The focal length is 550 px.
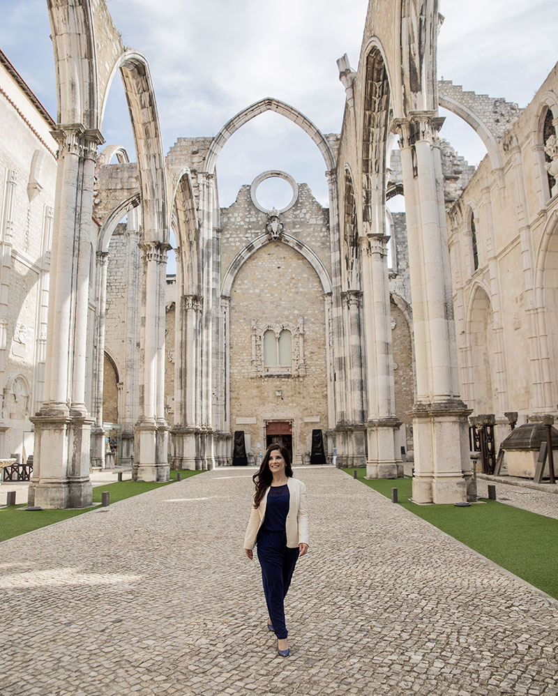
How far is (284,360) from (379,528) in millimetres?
19608

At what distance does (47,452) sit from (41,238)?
1130cm

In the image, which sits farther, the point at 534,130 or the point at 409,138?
the point at 534,130

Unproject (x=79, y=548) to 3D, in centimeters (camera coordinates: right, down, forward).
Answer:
(-205, 206, 563)

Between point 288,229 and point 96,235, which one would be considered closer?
point 96,235

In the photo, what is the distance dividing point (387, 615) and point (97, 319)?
65.2ft

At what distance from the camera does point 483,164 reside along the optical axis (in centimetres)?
1759

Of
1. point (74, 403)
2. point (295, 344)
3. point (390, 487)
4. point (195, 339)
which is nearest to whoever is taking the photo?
point (74, 403)

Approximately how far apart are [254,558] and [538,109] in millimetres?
13589

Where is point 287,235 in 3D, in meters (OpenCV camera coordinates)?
(0.42, -5.47, 26.55)

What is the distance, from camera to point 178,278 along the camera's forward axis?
2147 cm

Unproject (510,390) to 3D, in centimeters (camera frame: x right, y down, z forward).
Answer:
(694, 129, 1642)

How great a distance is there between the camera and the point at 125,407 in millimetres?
24938

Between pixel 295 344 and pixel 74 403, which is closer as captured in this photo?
pixel 74 403

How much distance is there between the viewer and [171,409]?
83.6 ft

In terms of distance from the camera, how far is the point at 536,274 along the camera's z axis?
46.9ft

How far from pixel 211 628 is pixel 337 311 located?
19.8m

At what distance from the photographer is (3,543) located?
593cm

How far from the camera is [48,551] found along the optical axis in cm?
546

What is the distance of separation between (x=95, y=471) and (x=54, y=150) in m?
11.4

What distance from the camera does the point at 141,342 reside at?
617 inches

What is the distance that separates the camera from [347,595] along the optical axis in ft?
12.5

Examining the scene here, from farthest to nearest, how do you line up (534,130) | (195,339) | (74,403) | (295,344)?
(295,344)
(195,339)
(534,130)
(74,403)
